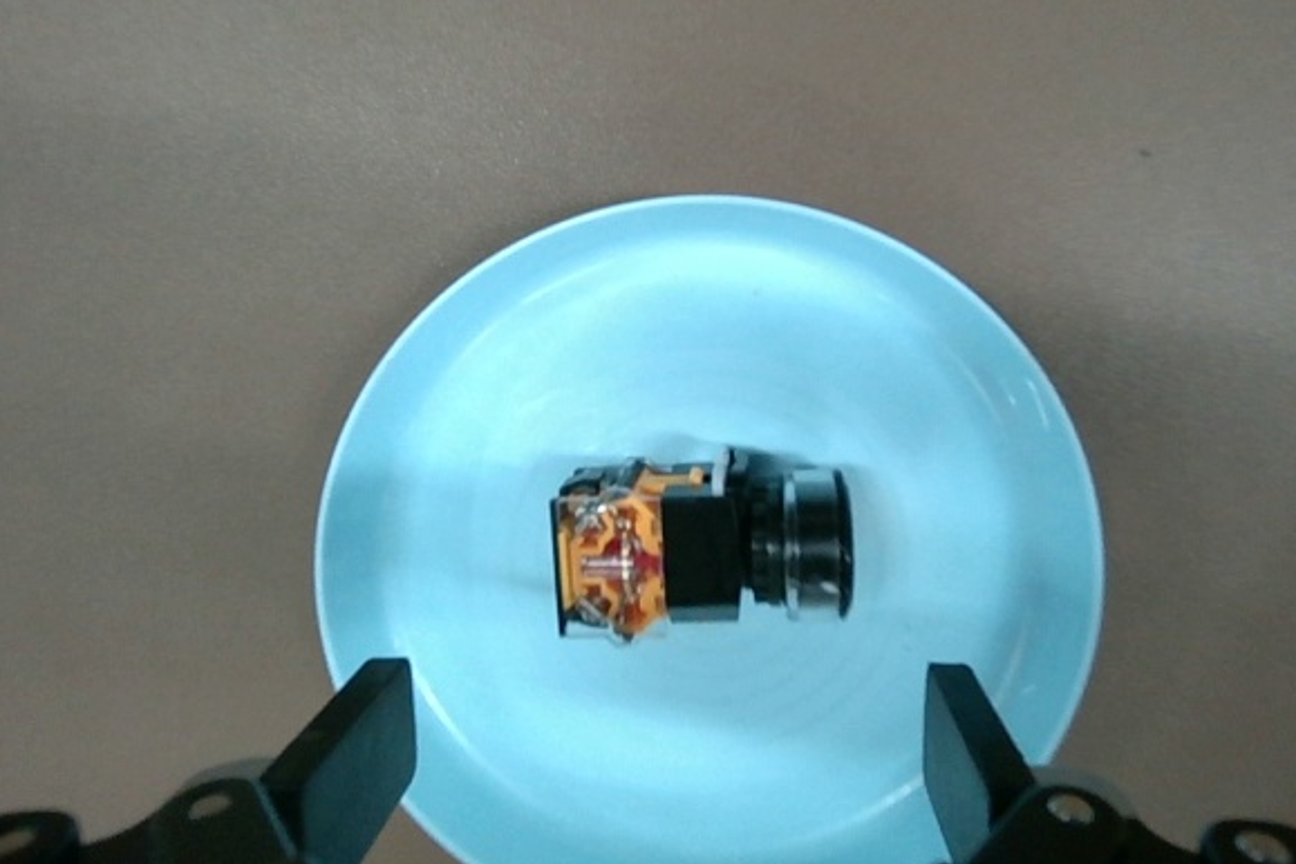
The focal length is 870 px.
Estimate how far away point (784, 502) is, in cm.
20.0
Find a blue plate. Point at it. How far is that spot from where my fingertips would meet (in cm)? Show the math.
Where the fingertips would meet: pixel (669, 711), depth: about 16.4 cm
Blue plate: pixel (712, 766), depth: about 22.9 cm
Ahead = object depth - fingertip depth = 22.9 - 16.4 = 6.5 cm
Right of the fingertips: about 0.8 cm
Down from the fingertips: about 3.9 cm
Straight-line distance = sqrt(ahead^2 + right^2 + down^2) = sqrt(6.5^2 + 0.8^2 + 3.9^2) = 7.6 cm
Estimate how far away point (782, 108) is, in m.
0.208
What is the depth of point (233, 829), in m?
0.100
